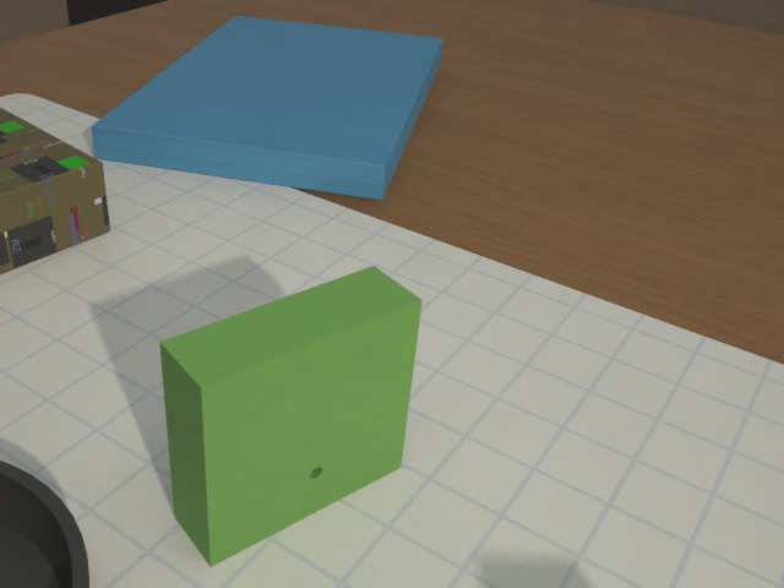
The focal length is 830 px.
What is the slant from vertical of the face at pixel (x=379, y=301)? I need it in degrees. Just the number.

90

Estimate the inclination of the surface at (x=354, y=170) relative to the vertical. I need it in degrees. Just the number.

0

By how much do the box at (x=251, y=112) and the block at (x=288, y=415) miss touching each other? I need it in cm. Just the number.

18.3

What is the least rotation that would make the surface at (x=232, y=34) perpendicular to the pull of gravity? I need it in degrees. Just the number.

0

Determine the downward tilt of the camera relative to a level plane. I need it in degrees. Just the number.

33

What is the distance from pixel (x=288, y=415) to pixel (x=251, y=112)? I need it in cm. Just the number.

30.3

